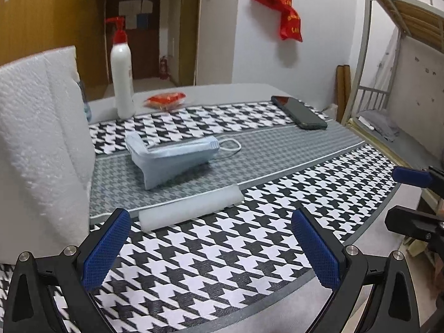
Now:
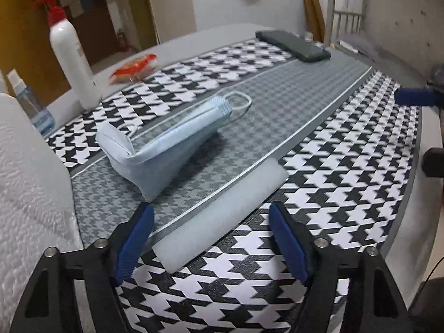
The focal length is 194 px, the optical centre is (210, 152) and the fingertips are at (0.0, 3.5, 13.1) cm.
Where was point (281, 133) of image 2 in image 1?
[253, 173]
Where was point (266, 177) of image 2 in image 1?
[227, 196]
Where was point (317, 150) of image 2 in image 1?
[275, 191]
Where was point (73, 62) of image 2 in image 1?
[123, 80]
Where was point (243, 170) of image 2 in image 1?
[215, 188]
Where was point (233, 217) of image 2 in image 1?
[195, 212]
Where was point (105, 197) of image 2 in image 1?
[118, 178]
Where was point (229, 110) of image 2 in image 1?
[217, 147]
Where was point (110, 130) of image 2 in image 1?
[136, 135]
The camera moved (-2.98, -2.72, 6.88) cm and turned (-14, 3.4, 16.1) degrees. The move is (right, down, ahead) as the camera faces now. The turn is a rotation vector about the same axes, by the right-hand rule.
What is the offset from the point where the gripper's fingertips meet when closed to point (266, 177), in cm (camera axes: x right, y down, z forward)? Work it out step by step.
In image 1: (227, 196)
Lens distortion: small
With the camera's turn undone = (227, 196) rotated by (14, -3.4, -16.1) degrees = (220, 144)
Parallax in x = 220 − 266 = -46 px
Pixels from centre = 220 − 210 = 10 px
Depth = (focal length × move right − pixels from centre × move ahead) / parallax = (194 × (-2.98) − 10 × 6.88) / (-46) = (-578.12 − 68.8) / (-46) = -646.92 / (-46) = 14.1 cm
Right of the camera ≈ 4.2 cm
Down from the camera ≈ 1.9 cm
From the fingertips = (right, down, depth) − fingertips = (4.2, 1.9, 14.1) − (0.0, 3.5, 13.1) = (4.2, -1.6, 1.0) cm
Between the fingers? maybe
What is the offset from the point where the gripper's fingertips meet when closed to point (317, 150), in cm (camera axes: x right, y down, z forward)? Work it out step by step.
In image 1: (275, 191)
Lens distortion: too large to triangulate
Depth by eye ≈ 15.5 cm
Right of the camera ≈ 9.6 cm
Down from the camera ≈ -0.2 cm
From the fingertips = (right, down, depth) − fingertips = (9.6, -0.2, 15.5) − (0.0, 3.5, 13.1) = (9.6, -3.7, 2.4) cm
Between the fingers? no
